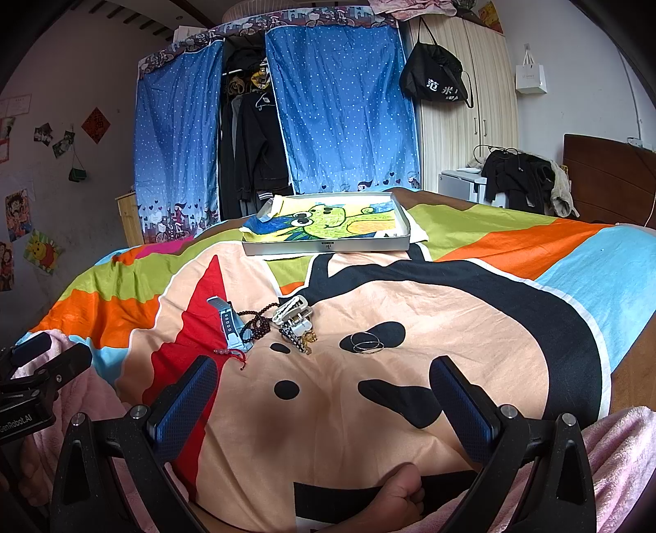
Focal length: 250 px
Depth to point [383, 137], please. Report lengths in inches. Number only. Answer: 39.9
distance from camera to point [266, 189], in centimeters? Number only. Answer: 129.3
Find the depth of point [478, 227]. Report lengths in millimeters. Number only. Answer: 481
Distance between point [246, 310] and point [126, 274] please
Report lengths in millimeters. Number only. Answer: 475
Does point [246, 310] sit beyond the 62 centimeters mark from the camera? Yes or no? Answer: no
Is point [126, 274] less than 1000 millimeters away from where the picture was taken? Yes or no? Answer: yes
